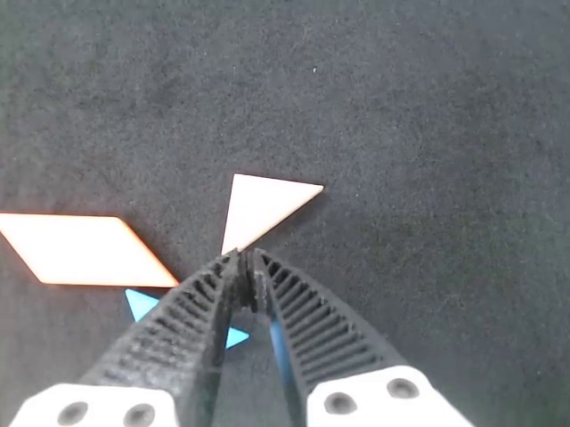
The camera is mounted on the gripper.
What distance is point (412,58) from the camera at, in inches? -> roughly 6.9 in
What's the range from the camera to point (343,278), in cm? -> roughly 15.6 cm
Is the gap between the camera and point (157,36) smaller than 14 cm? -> no
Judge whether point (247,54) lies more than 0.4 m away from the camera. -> no
